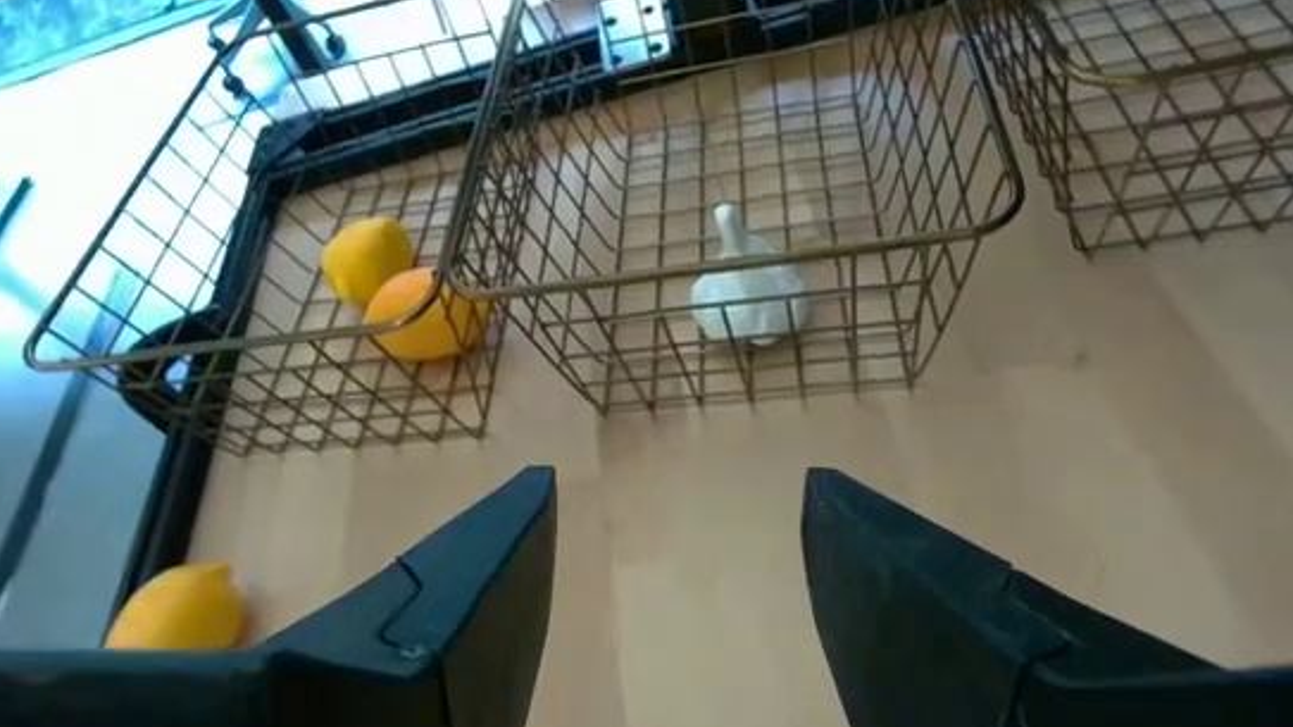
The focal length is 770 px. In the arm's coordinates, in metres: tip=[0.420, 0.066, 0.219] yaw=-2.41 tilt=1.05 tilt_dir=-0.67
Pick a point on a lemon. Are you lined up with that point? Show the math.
Lemon: at (367, 253)
Going straight down, the gripper lands: below the picture
Gap right in the picture ≈ -0.226 m
Gap up in the picture ≈ 0.296 m
Picture right, in the arm's axes = (cos(yaw), sin(yaw)) = (cos(-2.41), sin(-2.41)) = (-0.744, -0.668)
Picture up, in the arm's axes = (-sin(yaw), cos(yaw)) = (0.668, -0.744)
Move = gap right × picture right + gap up × picture up = -0.226 × (-0.744, -0.668) + 0.296 × (0.668, -0.744) = (0.366, -0.069) m
New position = tip + move = (0.420, 0.066) + (0.366, -0.069) = (0.786, -0.003) m
Distance to move = √(0.366² + (-0.069)²) = 0.372 m
Lined up (within 0.02 m)? 0.372 ≥ 0.02, so no
